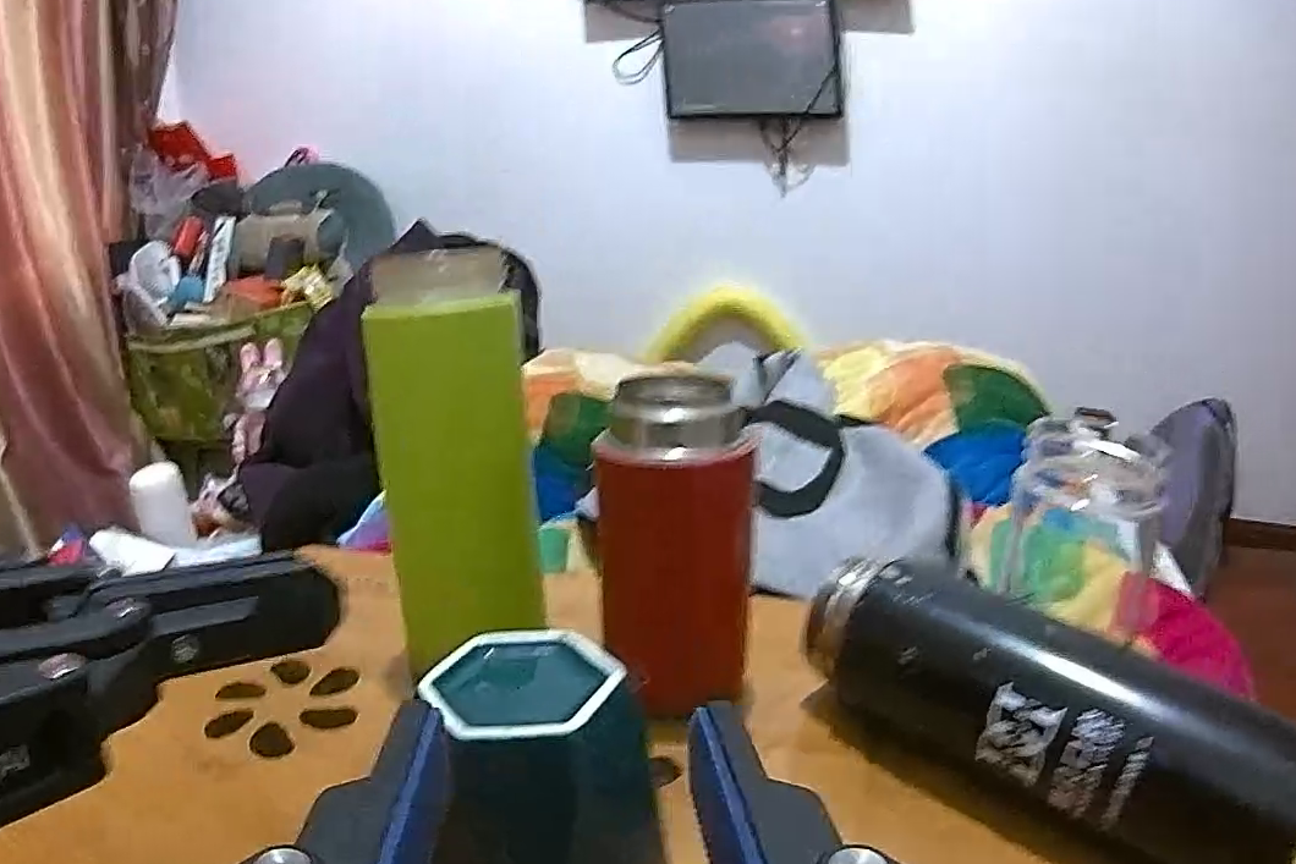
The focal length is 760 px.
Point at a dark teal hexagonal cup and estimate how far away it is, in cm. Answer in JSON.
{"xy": [547, 859], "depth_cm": 15.2}
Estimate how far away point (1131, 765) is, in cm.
17.1
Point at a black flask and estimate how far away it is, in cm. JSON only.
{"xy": [1066, 743], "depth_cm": 19.0}
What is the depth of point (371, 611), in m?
0.399
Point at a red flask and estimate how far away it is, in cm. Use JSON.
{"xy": [675, 554], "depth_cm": 26.7}
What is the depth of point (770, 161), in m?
1.537
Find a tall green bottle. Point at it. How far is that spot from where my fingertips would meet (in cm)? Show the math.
Where the fingertips would meet: pixel (564, 748), depth ≈ 12.9 cm
Tall green bottle: pixel (455, 493), depth ≈ 29.2 cm
Forward = object depth - fingertip depth = 29.2 - 12.9 = 16.3 cm
Right of the fingertips ≈ -4.1 cm
Down from the fingertips ≈ -5.5 cm
Total distance = sqrt(forward^2 + right^2 + down^2) = sqrt(16.3^2 + (-4.1)^2 + (-5.5)^2) = 17.7 cm
